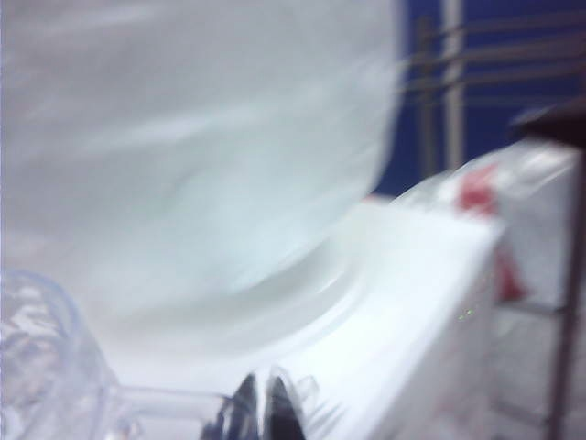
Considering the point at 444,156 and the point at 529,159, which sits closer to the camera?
the point at 529,159

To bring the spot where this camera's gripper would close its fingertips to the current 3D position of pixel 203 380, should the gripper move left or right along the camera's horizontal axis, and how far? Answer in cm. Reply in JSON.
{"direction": "left", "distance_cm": 4.2}

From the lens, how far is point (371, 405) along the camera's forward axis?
0.20 metres

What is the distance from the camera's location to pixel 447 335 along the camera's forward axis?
24.8 centimetres

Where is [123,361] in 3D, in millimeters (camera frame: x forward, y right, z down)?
(225, -96, 75)

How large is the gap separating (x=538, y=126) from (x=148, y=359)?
0.28 metres

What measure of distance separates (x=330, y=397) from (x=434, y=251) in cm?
14.3

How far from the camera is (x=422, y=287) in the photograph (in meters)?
0.27

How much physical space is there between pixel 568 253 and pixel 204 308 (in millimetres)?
432

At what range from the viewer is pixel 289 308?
24.1 centimetres

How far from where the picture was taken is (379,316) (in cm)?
24.9

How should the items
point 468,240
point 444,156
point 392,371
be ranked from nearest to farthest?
1. point 392,371
2. point 468,240
3. point 444,156

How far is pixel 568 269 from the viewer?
0.47 m

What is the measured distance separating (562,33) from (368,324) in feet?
4.89

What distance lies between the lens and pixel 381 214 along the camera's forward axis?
14.17 inches

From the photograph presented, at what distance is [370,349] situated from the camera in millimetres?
228

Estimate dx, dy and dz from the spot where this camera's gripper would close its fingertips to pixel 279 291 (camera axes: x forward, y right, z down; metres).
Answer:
(0.155, -0.003, 0.004)

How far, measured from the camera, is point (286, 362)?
0.23 meters

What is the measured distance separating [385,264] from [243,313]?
4.38 inches

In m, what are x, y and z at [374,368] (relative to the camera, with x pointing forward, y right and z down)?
(0.216, 0.038, 0.076)

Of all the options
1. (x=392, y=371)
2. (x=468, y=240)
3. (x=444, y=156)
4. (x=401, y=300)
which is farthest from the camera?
(x=444, y=156)

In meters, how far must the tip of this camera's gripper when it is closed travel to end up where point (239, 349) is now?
0.14

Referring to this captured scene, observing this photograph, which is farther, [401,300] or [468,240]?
[468,240]

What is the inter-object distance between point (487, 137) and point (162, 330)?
5.459 feet

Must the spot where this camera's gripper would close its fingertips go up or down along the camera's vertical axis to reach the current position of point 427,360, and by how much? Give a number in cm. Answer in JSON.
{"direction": "down", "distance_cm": 3.9}

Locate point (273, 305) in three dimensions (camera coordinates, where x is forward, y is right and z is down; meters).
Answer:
(0.242, -0.016, 0.049)

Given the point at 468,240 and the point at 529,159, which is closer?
the point at 468,240
